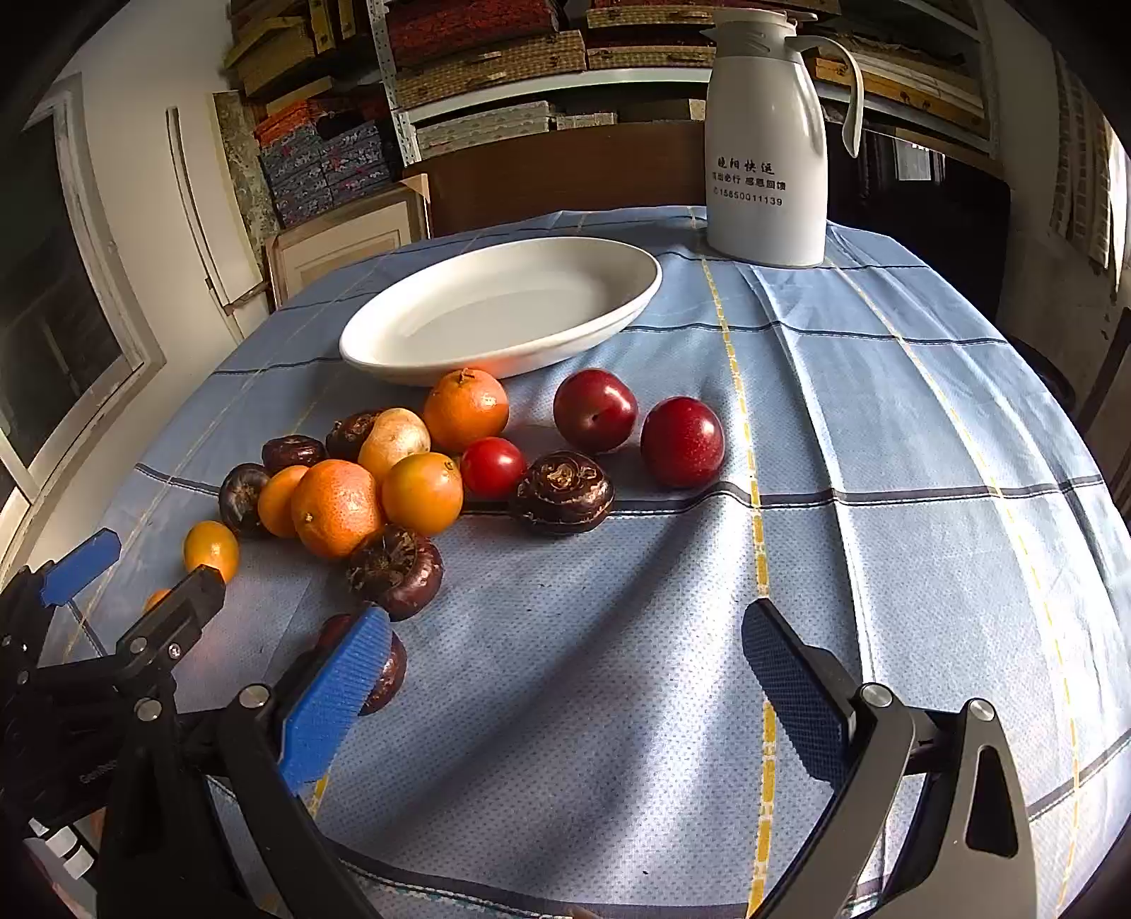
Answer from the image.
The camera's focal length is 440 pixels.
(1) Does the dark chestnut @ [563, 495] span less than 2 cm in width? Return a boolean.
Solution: False
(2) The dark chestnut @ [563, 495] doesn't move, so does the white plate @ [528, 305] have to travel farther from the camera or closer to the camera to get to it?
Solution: Closer
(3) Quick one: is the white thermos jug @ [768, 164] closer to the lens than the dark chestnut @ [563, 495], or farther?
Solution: Farther
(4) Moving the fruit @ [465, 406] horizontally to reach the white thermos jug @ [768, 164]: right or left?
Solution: Right
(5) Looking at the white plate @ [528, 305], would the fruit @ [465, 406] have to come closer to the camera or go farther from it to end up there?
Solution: Farther
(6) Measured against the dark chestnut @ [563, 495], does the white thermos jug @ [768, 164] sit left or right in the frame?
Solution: Right
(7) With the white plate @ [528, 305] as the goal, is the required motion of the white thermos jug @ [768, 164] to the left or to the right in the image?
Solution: Left
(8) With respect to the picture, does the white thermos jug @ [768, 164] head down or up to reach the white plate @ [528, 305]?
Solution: Down
